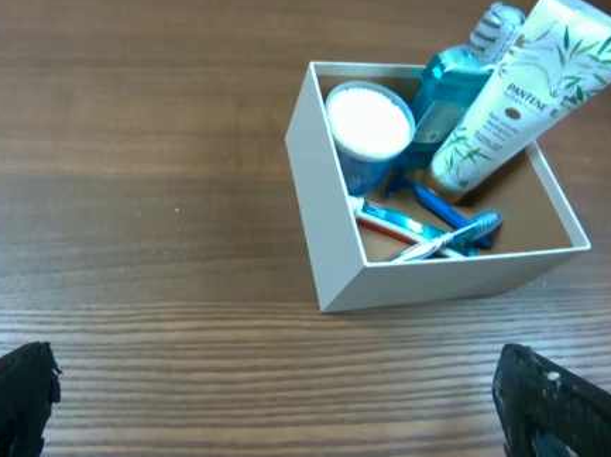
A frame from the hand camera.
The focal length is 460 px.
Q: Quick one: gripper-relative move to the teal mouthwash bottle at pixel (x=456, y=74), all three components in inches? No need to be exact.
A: Right 6 in, up 0 in and forward 12 in
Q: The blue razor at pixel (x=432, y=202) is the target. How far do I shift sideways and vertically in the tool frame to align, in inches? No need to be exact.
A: Right 6 in and down 5 in
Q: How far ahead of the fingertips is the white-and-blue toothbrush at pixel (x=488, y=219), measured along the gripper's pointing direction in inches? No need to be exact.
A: 12 in
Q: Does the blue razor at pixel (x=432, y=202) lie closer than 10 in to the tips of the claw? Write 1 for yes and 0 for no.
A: 0
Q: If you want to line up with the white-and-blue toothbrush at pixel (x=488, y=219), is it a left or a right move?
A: Right
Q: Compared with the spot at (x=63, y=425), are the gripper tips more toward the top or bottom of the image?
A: Top
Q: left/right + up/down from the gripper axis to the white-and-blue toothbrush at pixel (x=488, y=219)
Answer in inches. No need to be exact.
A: Right 8 in and down 5 in
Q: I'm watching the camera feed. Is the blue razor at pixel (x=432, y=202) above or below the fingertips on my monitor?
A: Above
